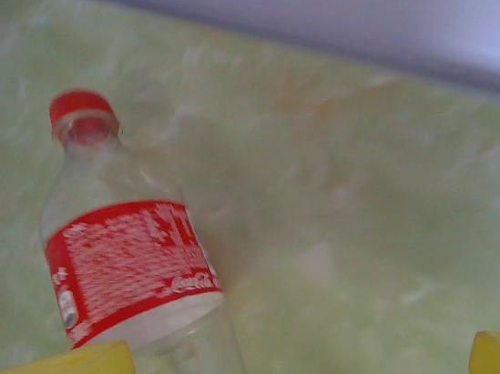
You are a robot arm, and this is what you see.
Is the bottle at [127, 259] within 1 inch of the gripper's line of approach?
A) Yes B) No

B

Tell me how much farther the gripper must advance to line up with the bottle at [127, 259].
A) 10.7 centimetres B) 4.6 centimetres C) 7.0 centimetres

B

